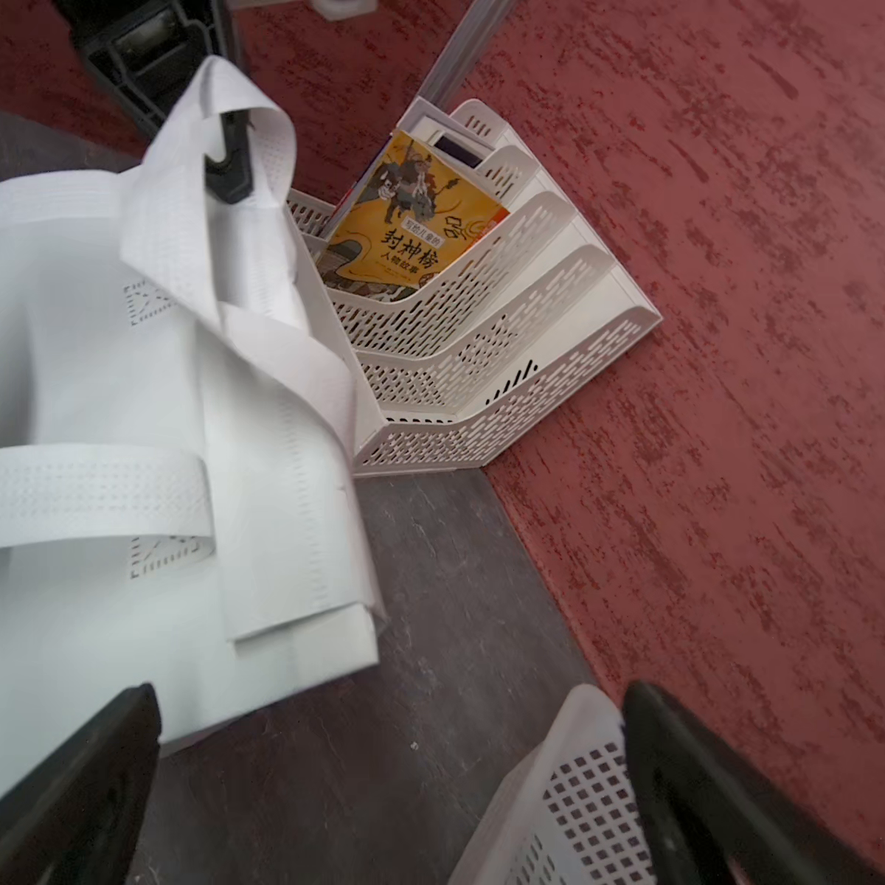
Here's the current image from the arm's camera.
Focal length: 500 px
**Question:** Exercise: find the lateral displacement from the fingertips to the boxy white delivery bag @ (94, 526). A rough figure will do.
**Answer:** 82 millimeters left

**Question:** Tell me the along-axis distance from the gripper's tips to the boxy white delivery bag. A rough figure will do.
**Answer:** 51 millimeters

**Question:** Gripper frame: the boxy white delivery bag's up/down offset from the tool axis? A rough figure will do.
**Answer:** 4 millimeters up

